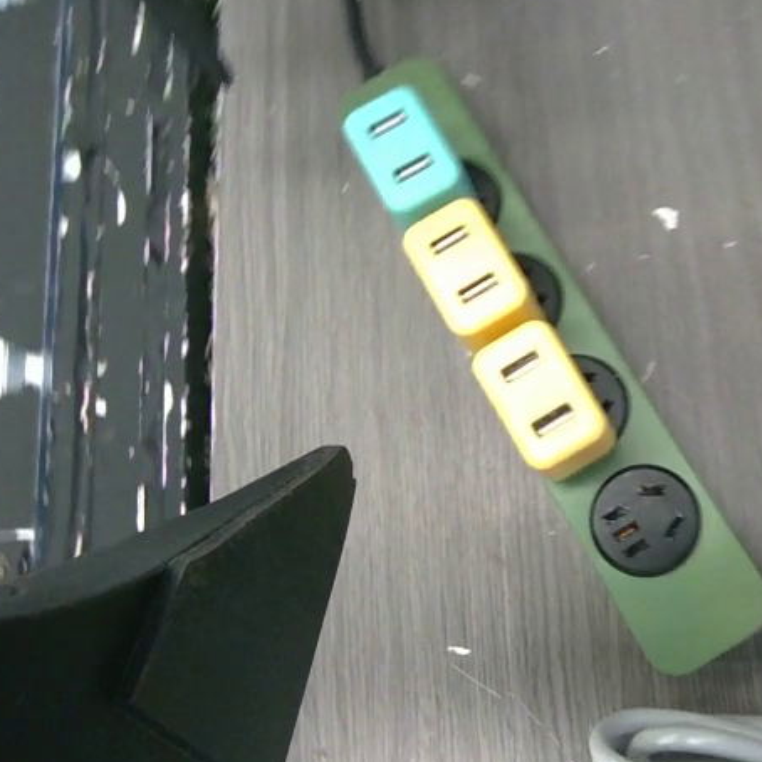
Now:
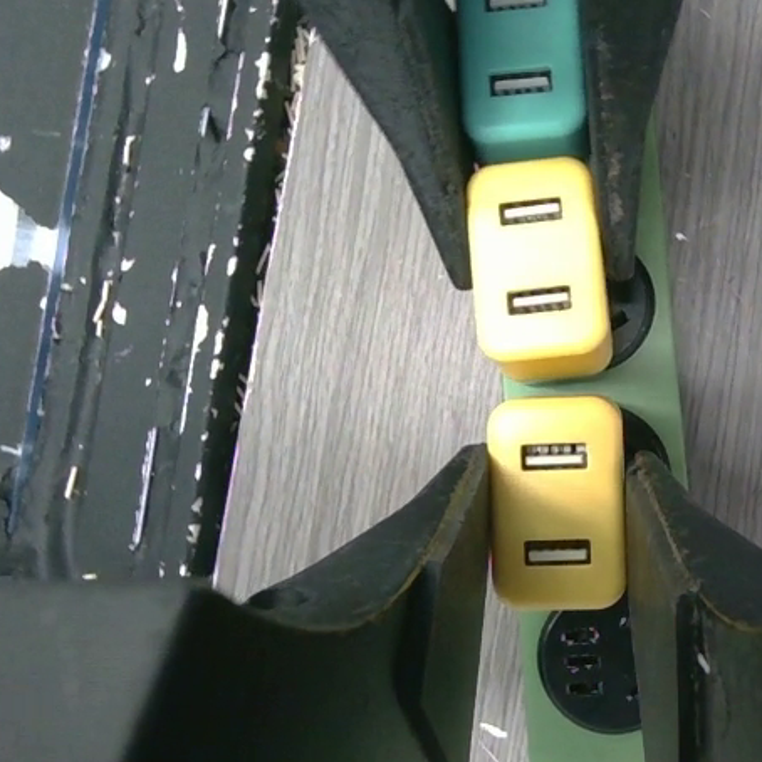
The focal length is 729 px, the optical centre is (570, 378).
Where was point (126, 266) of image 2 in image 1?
[101, 368]
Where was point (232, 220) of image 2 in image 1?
[180, 313]
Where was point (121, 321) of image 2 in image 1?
[103, 413]
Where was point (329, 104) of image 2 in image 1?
[239, 217]
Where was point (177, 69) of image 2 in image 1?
[119, 221]
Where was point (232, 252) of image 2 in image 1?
[183, 338]
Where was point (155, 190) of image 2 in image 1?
[116, 307]
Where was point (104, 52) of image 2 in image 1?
[63, 222]
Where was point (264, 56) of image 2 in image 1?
[185, 195]
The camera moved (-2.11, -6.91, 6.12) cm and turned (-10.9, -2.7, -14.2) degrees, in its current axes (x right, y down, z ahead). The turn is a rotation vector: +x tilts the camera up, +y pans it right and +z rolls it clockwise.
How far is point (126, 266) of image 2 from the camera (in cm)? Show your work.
Same point in image 1: (101, 368)
Lens distortion: small
Without the rotation = (101, 368) rotated by (10.9, 2.7, 14.2) degrees = (166, 118)
Disparity in y = 118 − 266 = -148 px
Pixels from centre = 118 − 378 = -260 px
Depth = (focal length × move down − pixels from centre × move ahead) ÷ disparity = (729 × (-6.91) − (-260) × 6.12) ÷ (-148) = (-5037.39 − (-1591.2)) ÷ (-148) = -3446.19 ÷ (-148) = 23.3 cm
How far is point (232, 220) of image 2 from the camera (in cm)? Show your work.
Same point in image 1: (180, 313)
Lens distortion: small
Without the rotation = (180, 313) rotated by (10.9, 2.7, 14.2) degrees = (251, 80)
Disparity in y = 80 − 220 = -140 px
Pixels from centre = 80 − 378 = -298 px
Depth = (focal length × move down − pixels from centre × move ahead) ÷ disparity = (729 × (-6.91) − (-298) × 6.12) ÷ (-140) = (-5037.39 − (-1823.76)) ÷ (-140) = -3213.63 ÷ (-140) = 23.0 cm
